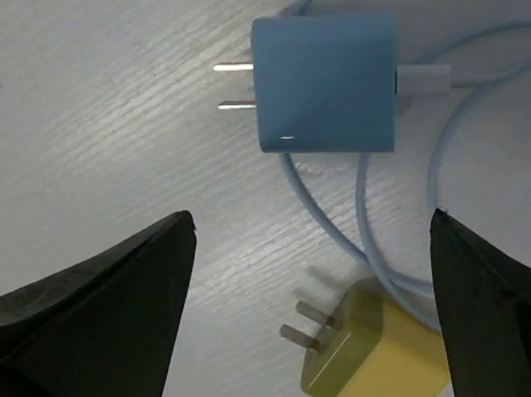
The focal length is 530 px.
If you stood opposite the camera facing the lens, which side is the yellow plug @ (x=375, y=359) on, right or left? Left
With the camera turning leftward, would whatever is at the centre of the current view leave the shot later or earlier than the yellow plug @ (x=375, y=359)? Later
